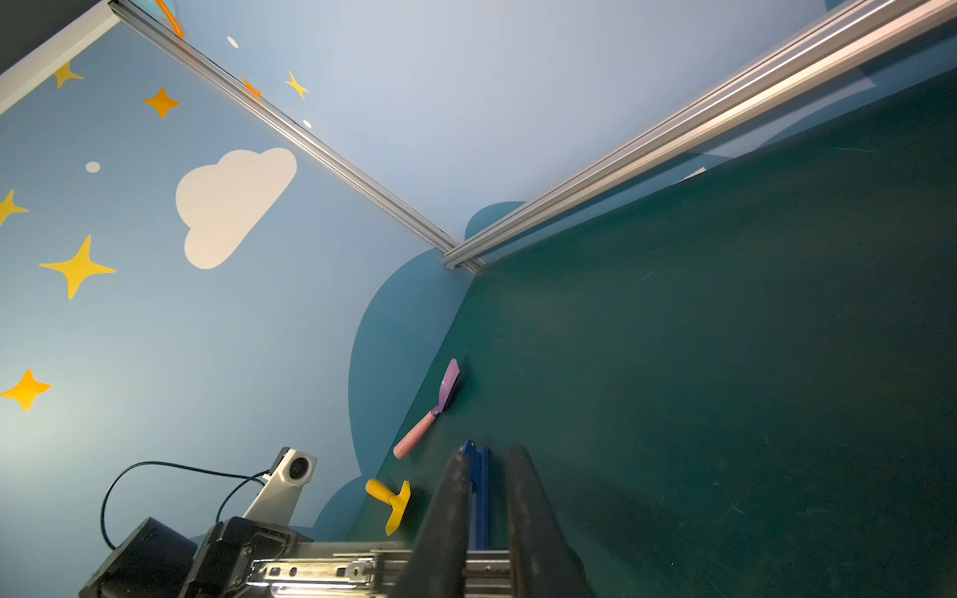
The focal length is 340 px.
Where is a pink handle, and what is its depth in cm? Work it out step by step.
Pixel: (416, 432)
Opposite edges: (395, 456), (433, 415)
Size in pixels = sqrt((433 - 395)**2 + (456 - 415)**2) = 56 px
Real size ~ 9.9 cm
Depth = focal length * real size / size in pixels = 340 * 9.9 / 56 = 60.1 cm
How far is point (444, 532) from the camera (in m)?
0.07
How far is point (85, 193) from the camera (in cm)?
64.9
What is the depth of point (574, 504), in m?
0.29
